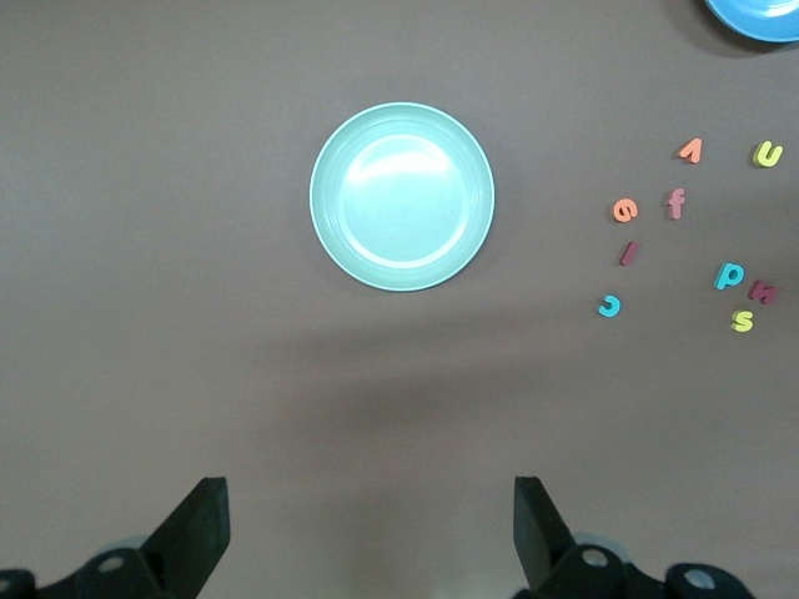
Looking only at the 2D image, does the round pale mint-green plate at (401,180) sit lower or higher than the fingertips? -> higher
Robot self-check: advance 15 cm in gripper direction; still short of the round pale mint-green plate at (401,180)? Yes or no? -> yes
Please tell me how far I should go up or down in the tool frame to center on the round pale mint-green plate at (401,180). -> up: 16.6 cm
